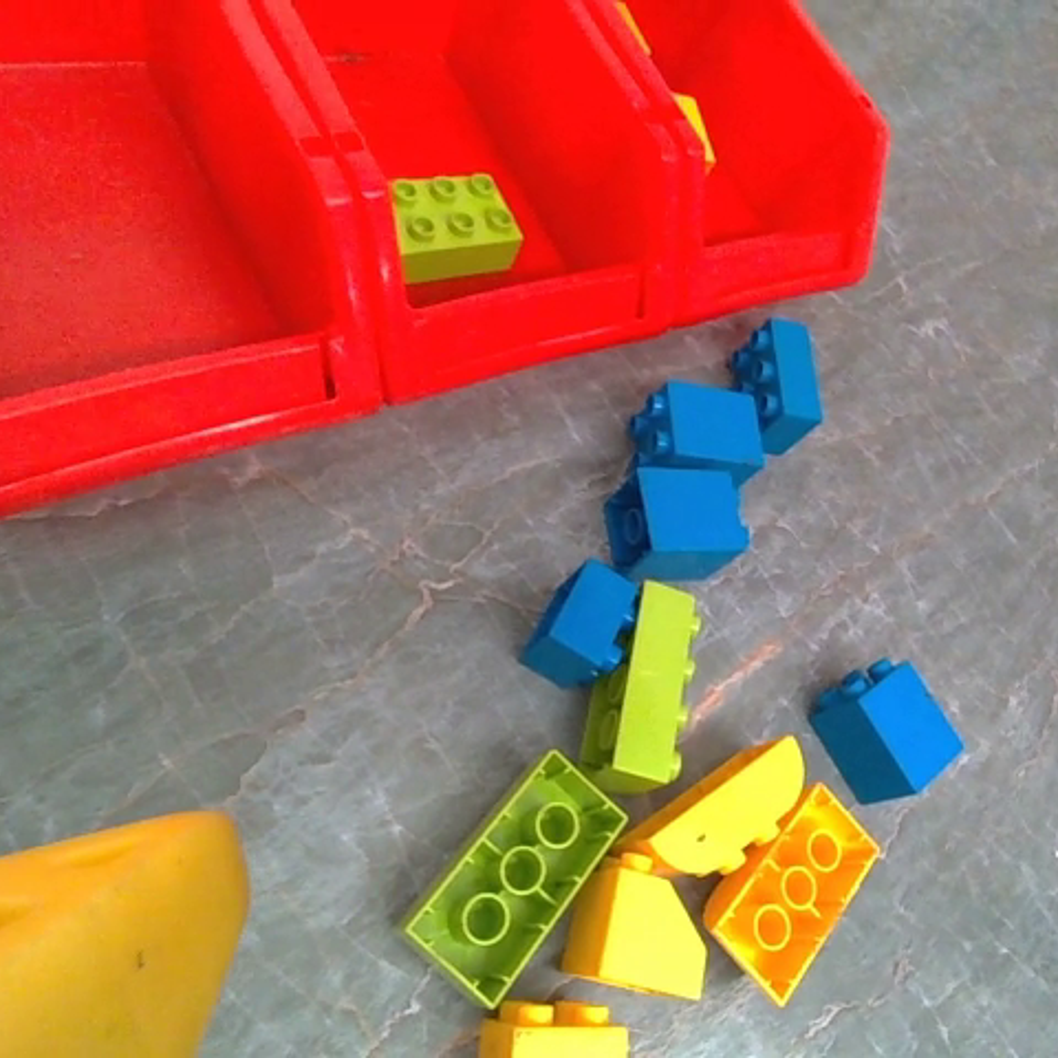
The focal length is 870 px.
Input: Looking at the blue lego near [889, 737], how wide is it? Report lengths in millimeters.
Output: around 43mm
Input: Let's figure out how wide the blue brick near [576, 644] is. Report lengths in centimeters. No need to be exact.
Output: around 3cm
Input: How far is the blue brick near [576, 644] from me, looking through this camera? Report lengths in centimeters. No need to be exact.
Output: around 27cm
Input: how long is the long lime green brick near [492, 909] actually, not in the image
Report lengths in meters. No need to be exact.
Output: around 0.06m
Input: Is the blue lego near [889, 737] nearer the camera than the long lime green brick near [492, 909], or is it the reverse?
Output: the long lime green brick
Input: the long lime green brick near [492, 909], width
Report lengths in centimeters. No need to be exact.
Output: around 3cm
